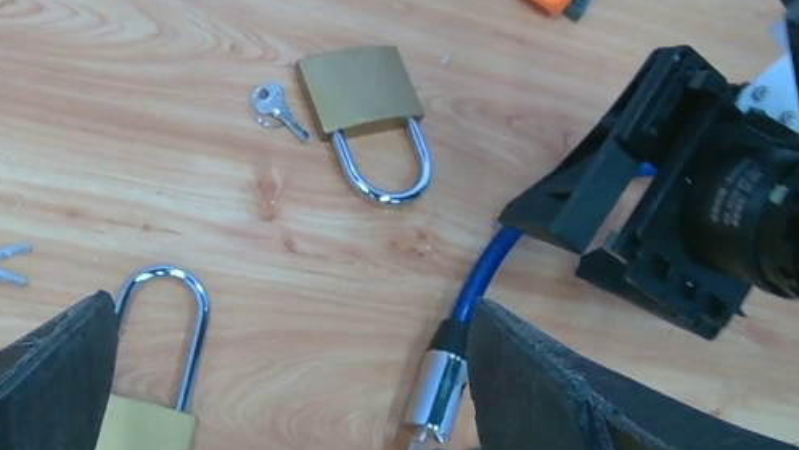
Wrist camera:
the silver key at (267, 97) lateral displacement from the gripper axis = 1.7 cm to the left
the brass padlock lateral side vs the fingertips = Left
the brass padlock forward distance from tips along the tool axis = 4.1 cm
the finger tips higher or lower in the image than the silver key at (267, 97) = Lower
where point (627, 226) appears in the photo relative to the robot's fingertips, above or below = Above
